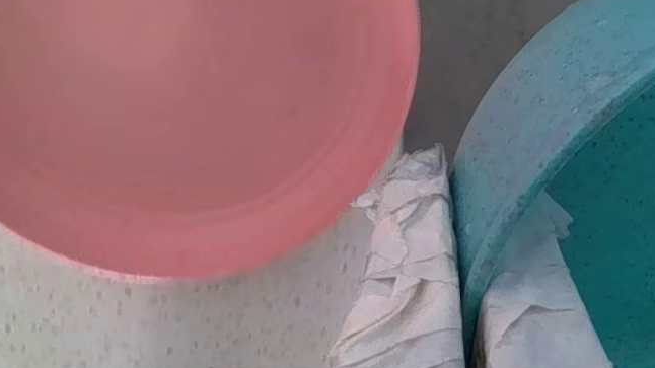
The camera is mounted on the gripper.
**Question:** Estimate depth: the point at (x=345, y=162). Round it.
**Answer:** 30 cm

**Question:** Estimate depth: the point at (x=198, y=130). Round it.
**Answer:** 30 cm

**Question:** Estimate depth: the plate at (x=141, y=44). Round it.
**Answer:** 29 cm

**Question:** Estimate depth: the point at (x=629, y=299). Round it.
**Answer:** 17 cm

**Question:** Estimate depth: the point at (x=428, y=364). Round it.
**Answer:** 8 cm

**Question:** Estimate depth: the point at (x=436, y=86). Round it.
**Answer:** 54 cm

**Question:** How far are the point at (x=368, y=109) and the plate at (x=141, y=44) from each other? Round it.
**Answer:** 10 cm

